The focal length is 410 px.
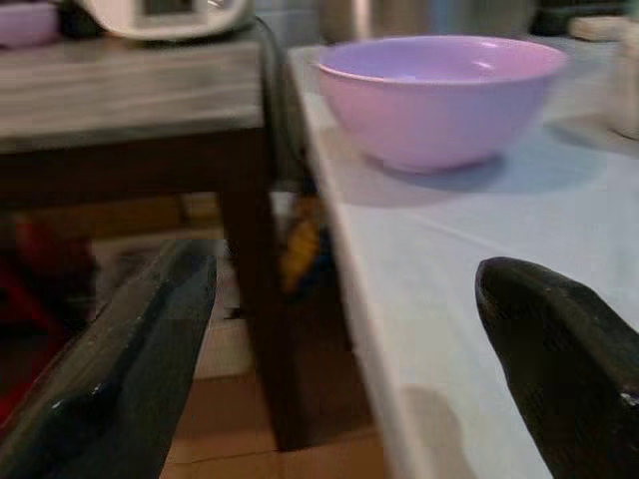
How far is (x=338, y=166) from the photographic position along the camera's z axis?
274mm

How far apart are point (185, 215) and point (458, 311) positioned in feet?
3.086

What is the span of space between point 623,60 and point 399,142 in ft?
0.591

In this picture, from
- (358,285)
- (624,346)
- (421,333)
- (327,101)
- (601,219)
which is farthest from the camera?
(327,101)

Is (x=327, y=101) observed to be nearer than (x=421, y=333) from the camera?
No

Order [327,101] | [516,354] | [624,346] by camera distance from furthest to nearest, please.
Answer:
1. [327,101]
2. [516,354]
3. [624,346]

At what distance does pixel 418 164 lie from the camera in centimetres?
23.8

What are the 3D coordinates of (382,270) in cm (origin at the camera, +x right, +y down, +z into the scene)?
(2.6, 1.4, 18.0)

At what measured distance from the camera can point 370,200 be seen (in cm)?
23.3

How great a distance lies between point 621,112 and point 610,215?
0.117 metres

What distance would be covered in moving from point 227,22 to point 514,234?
65.2 centimetres

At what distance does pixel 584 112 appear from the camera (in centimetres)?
33.6

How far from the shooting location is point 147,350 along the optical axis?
6.2 centimetres

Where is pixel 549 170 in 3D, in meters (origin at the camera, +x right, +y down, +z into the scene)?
(0.142, -0.044, 0.252)

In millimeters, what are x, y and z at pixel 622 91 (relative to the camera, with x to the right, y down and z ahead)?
(202, -101, 272)

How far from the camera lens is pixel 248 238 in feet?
1.609

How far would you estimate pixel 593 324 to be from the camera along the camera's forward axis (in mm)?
66

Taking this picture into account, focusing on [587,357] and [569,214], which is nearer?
[587,357]

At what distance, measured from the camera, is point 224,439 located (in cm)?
86.9

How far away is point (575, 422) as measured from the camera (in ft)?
0.213

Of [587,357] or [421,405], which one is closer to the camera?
[587,357]

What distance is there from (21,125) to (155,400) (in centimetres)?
42.7

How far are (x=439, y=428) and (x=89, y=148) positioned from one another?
0.395 metres
